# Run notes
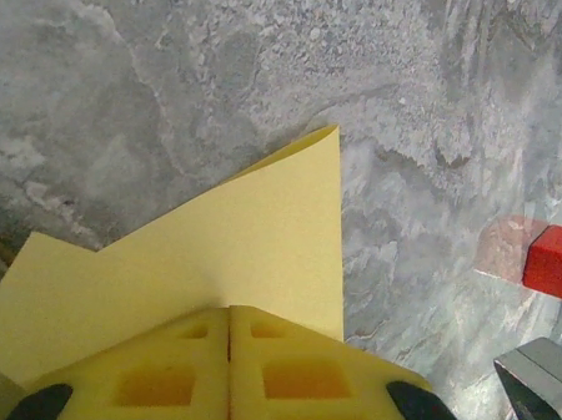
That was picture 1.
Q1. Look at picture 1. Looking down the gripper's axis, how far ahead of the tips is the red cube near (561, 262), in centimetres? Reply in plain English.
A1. 17.8 centimetres.

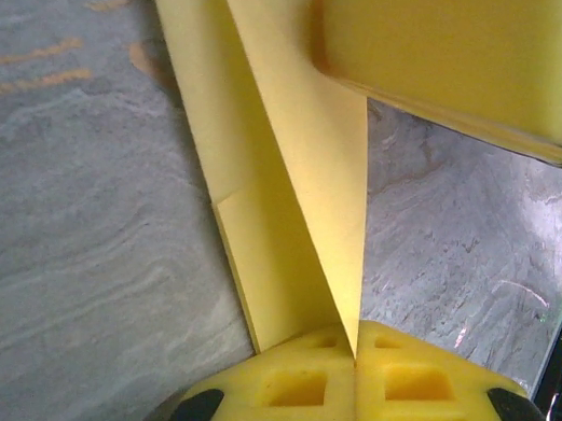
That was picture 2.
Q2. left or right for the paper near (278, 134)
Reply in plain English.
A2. That's left.

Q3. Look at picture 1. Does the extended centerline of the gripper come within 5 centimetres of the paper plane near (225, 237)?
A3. Yes

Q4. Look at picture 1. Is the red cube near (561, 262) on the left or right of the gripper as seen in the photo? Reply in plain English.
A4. Right!

